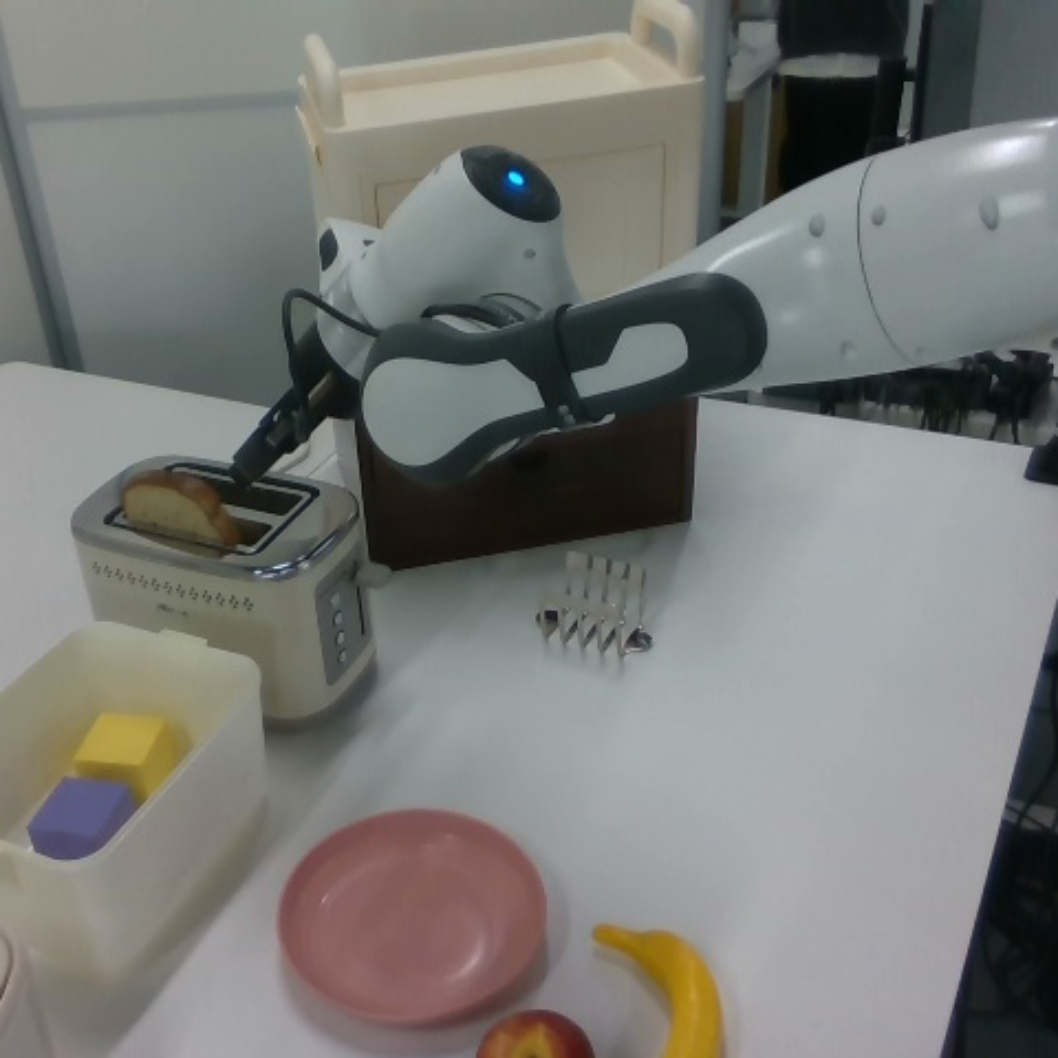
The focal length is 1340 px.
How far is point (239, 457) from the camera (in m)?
1.01
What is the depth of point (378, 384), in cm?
79.2
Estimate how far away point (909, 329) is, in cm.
65.3
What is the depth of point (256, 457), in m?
0.99
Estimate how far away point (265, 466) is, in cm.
99.5
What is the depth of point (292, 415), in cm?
98.6
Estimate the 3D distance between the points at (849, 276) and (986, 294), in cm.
6.3
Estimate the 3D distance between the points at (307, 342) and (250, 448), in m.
0.09
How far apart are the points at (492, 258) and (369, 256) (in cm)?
10.2
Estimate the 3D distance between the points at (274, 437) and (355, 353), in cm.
10.1
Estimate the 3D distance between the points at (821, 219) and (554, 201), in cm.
20.9
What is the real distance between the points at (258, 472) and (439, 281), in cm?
23.6
